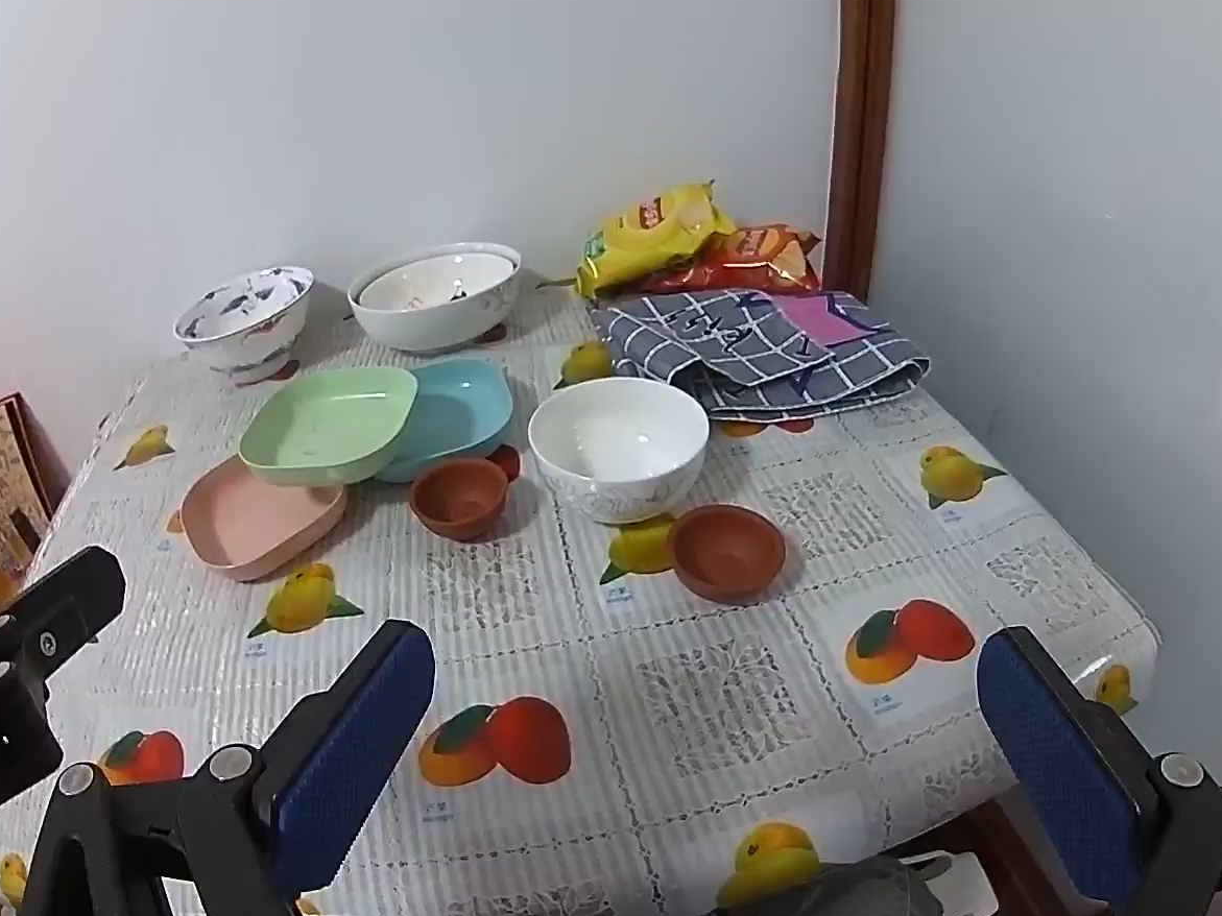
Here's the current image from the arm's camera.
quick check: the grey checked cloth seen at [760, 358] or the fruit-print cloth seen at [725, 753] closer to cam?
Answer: The fruit-print cloth
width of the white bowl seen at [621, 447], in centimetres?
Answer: About 11.7 centimetres
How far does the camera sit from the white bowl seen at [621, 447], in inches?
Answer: About 18.5 inches
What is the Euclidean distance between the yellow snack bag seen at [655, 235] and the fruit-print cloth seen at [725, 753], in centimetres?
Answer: About 53.3 centimetres
